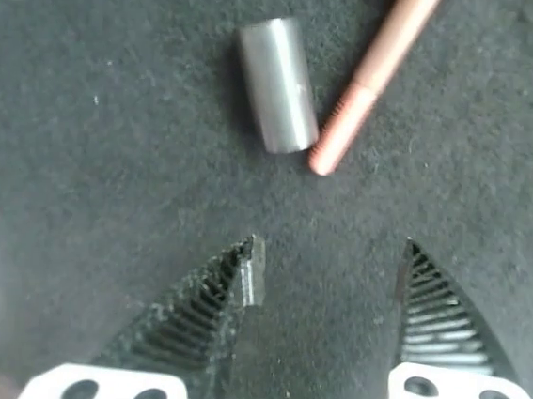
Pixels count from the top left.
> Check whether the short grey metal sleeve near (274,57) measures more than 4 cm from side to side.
No.
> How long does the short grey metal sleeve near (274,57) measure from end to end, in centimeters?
3.8 cm.
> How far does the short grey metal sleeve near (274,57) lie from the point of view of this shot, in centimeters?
12.3 cm.
